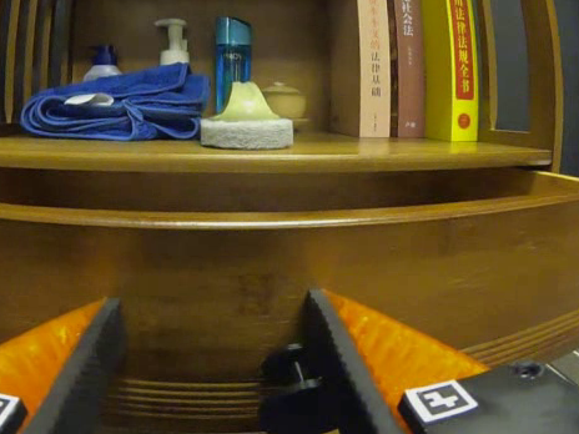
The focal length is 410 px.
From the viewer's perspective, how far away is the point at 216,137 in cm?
31.6

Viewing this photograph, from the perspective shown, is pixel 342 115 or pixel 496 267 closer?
pixel 496 267

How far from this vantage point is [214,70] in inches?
23.60

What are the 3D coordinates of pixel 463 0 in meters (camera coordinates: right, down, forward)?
(0.229, -0.281, 0.401)

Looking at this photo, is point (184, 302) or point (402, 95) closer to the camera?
point (184, 302)

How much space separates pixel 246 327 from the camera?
16.0 centimetres

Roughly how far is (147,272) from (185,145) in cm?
21.7

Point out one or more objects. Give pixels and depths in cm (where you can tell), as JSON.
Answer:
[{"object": "tall translucent blue bottle", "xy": [232, 51], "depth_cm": 53.7}, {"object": "small beige lidded pot", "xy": [283, 101], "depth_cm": 55.1}, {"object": "white pump dispenser", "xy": [174, 41], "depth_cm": 54.5}, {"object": "brown wooden cabinet", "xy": [529, 51], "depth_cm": 32.8}, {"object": "small dark knob", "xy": [288, 400]}, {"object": "wooden countertop shelf", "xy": [398, 155], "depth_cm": 30.9}]

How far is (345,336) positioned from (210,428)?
100 mm

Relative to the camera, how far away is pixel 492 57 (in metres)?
0.404

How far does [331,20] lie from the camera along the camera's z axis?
23.00 inches

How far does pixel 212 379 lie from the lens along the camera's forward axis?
16.5 cm

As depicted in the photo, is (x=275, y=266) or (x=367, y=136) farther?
(x=367, y=136)

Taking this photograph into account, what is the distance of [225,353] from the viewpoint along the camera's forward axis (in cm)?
16.2

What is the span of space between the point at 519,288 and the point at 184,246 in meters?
0.170

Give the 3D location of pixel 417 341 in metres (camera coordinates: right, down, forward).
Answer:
(0.041, 0.046, 0.120)

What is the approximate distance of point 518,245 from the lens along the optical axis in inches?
7.06

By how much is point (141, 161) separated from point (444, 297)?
21.4 centimetres
